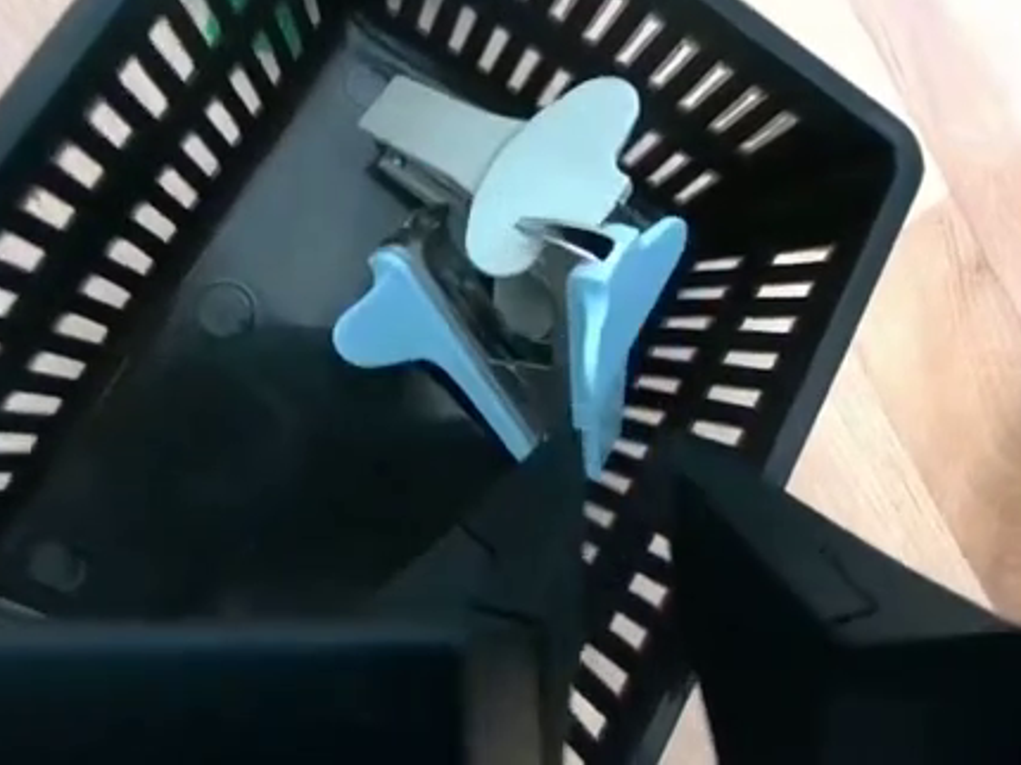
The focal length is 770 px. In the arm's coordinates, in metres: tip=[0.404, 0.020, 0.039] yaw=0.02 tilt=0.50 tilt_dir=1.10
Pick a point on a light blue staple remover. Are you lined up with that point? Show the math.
Light blue staple remover: at (606, 333)
Where the gripper would land: (548, 447)
Error right in the picture ~ -0.002 m
Error up in the picture ~ 0.020 m
Picture right, in the arm's axes = (cos(yaw), sin(yaw)) = (cos(0.02), sin(0.02)) = (1.000, 0.020)
Picture up, in the arm's axes = (-sin(yaw), cos(yaw)) = (-0.020, 1.000)
Move = error right * picture right + error up * picture up = -0.002 * (1.000, 0.020) + 0.020 * (-0.020, 1.000) = (-0.002, 0.020) m
Target = tip + move = (0.404, 0.020) + (-0.002, 0.020) = (0.402, 0.040) m
Distance to move = sqrt((-0.002)**2 + 0.020**2) = 0.02010 m
Lined up (within 0.02 m)? 0.02010 >= 0.02, so no
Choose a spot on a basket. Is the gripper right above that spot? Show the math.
Basket: at (41, 317)
Where the gripper would land: (548, 447)
Error right in the picture ~ -0.083 m
Error up in the picture ~ 0.022 m
Picture right, in the arm's axes = (cos(yaw), sin(yaw)) = (cos(0.02), sin(0.02)) = (1.000, 0.020)
Picture up, in the arm's axes = (-sin(yaw), cos(yaw)) = (-0.020, 1.000)
Move = error right * picture right + error up * picture up = -0.083 * (1.000, 0.020) + 0.022 * (-0.020, 1.000) = (-0.083, 0.020) m
Target = tip + move = (0.404, 0.020) + (-0.083, 0.020) = (0.321, 0.040) m
Distance to move = sqrt((-0.083)**2 + 0.020**2) = 0.085 m
Lined up (within 0.02 m)? 0.085 >= 0.02, so no
